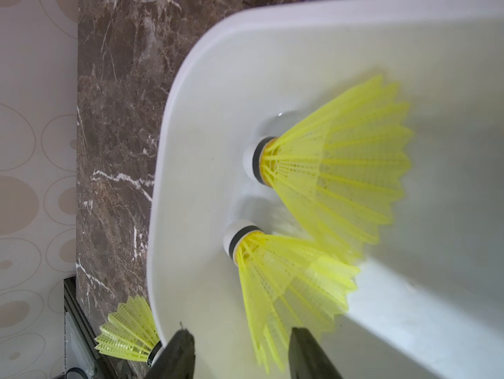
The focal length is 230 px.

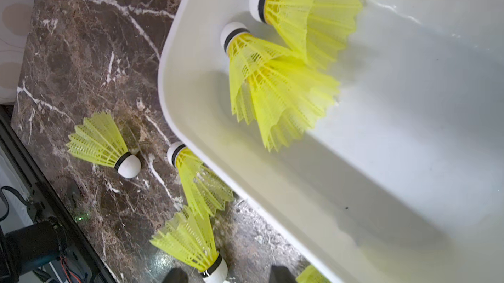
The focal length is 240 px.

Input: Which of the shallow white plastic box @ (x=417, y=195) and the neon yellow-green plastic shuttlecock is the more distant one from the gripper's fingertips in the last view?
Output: The shallow white plastic box.
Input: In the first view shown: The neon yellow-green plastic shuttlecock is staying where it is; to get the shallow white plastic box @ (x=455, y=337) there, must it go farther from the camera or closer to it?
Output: Farther.
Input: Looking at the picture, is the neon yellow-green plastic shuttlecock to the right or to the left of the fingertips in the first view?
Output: Left.
